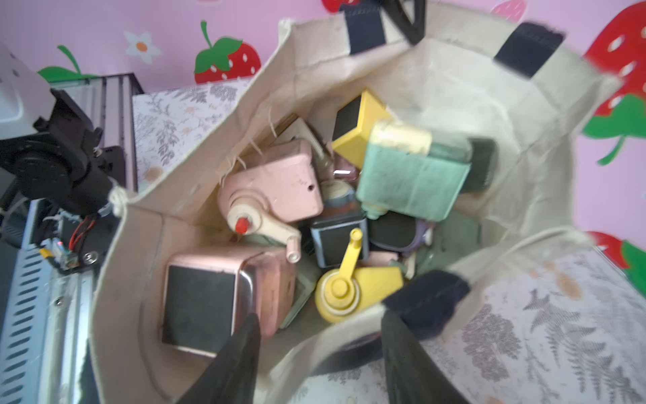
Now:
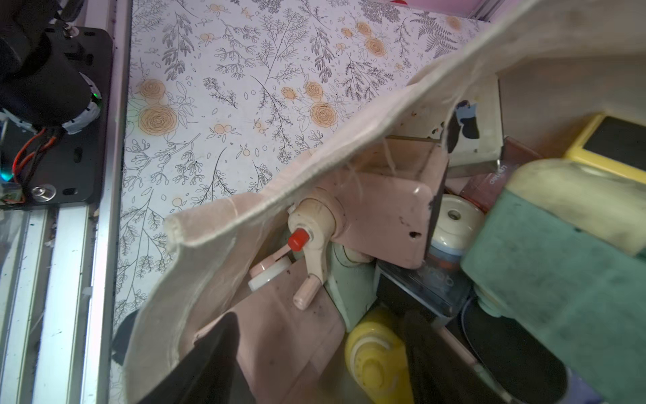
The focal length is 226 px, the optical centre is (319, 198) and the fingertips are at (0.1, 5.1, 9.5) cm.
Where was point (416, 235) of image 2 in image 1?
[312, 187]
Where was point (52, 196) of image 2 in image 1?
[96, 258]
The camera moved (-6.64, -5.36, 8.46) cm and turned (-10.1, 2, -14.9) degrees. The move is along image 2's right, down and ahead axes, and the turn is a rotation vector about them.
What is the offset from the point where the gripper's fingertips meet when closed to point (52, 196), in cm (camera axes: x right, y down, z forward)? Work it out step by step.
Same point in image 1: (96, 258)
Lens distortion: small, but non-square pixels can throw off triangulation
Depth by eye ≈ 20.3 cm
Right of the camera = (x − centre x) × depth ÷ focal length = (52 − 319) × 20.3 ÷ 226 = -24.0 cm
Down from the camera = (y − centre y) × depth ÷ focal length = (196 − 198) × 20.3 ÷ 226 = -0.2 cm
Offset = (right, down, depth) − fingertips = (-24.0, -0.2, 20.3) − (0.1, 5.1, 9.5) = (-24.1, -5.3, 10.8) cm
Between the fingers? no
